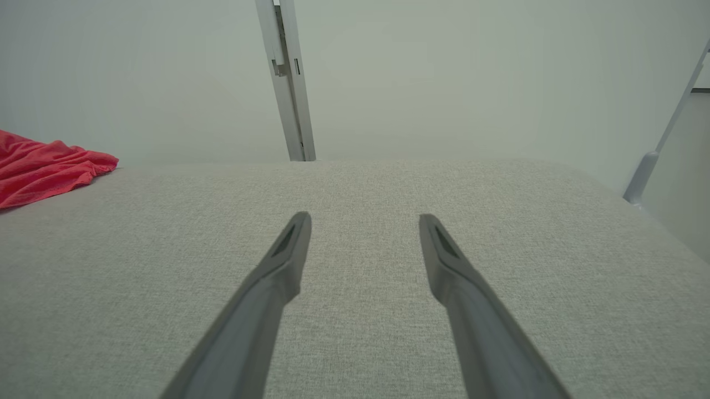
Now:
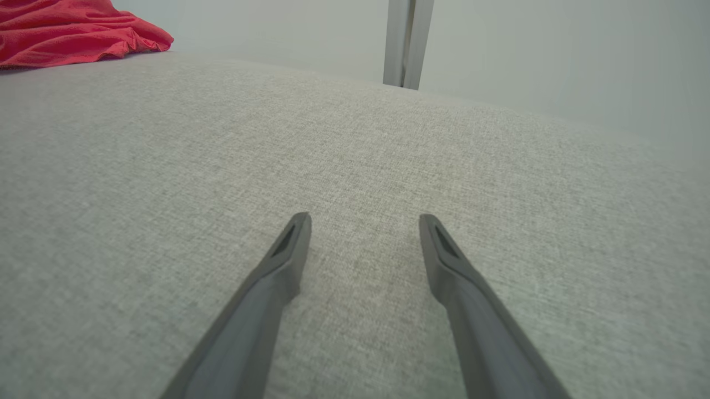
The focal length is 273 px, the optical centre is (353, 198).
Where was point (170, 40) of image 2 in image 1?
[116, 161]
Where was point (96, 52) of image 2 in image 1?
[67, 184]
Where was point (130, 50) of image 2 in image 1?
[93, 177]
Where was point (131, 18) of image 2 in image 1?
[84, 152]
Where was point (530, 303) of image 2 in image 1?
[333, 244]
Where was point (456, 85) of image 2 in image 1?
[339, 143]
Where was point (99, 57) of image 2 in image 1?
[71, 188]
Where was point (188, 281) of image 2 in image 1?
[207, 274]
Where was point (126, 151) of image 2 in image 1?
[145, 239]
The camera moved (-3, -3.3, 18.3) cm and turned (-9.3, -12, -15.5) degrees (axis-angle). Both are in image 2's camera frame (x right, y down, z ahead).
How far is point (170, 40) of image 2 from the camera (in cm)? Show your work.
Match in image 1: (116, 161)
Lens distortion: too large to triangulate
Depth ≈ 39.8 cm
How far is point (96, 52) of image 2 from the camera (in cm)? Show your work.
Match in image 1: (67, 184)
Lens distortion: too large to triangulate
Depth ≈ 31.4 cm
